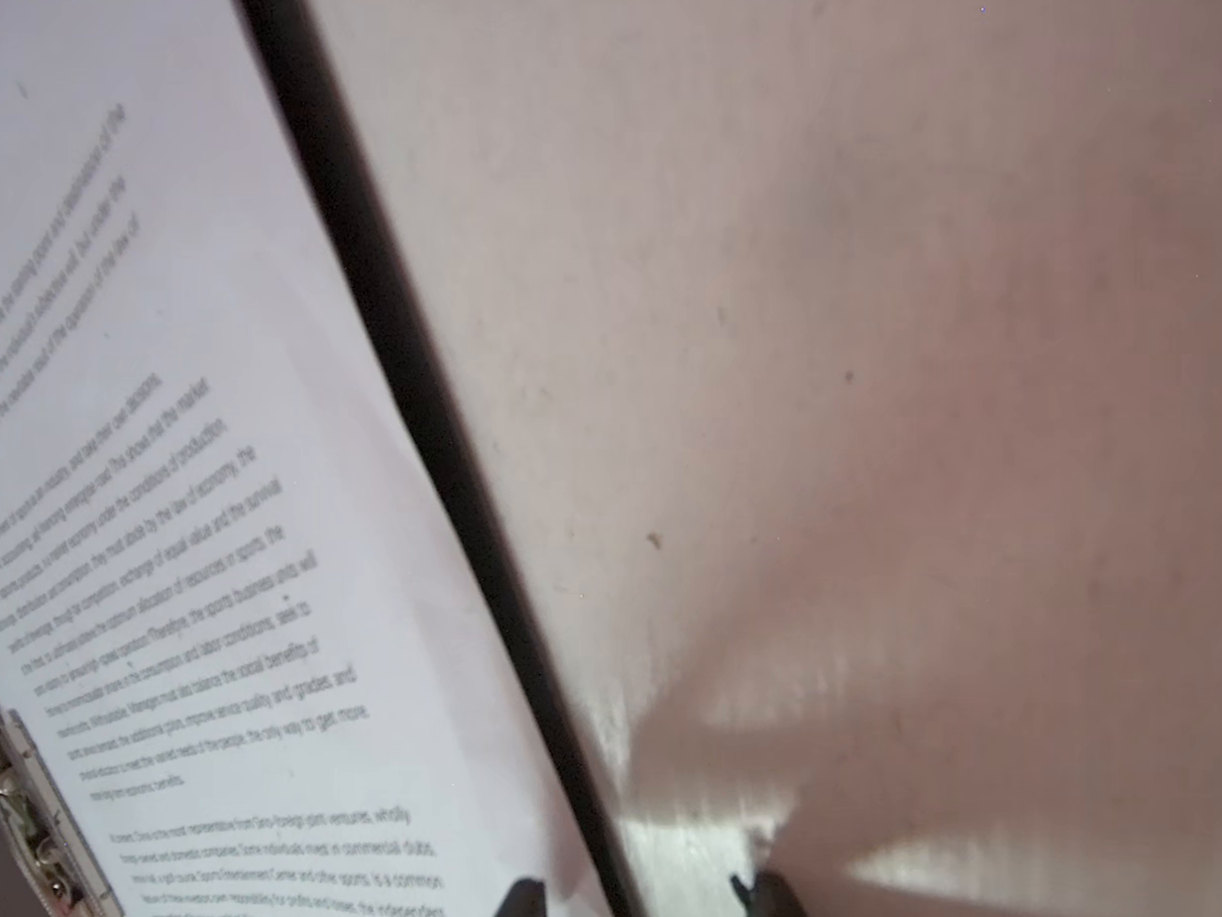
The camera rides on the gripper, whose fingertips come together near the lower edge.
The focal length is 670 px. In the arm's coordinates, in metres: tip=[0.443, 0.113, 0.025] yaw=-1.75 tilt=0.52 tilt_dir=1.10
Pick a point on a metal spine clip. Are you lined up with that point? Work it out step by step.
Metal spine clip: pixel (31, 817)
Spot straight below the gripper: (664, 864)
Offset right in the picture ≈ -0.251 m
Offset up in the picture ≈ -0.089 m (measured parallel to the ground, though from here the point appears above the landing spot)
Picture right, in the arm's axes = (cos(yaw), sin(yaw)) = (cos(-1.75), sin(-1.75)) = (-0.178, -0.984)
Picture up, in the arm's axes = (-sin(yaw), cos(yaw)) = (0.984, -0.178)
Move = offset right × picture right + offset up × picture up = -0.251 × (-0.178, -0.984) + (-0.089) × (0.984, -0.178) = (-0.043, 0.263) m
New position = tip + move = (0.443, 0.113) + (-0.043, 0.263) = (0.400, 0.376) m
Distance to move = √((-0.043)² + 0.263²) = 0.266 m
Lined up (within 0.02 m)? 0.266 ≥ 0.02, so no
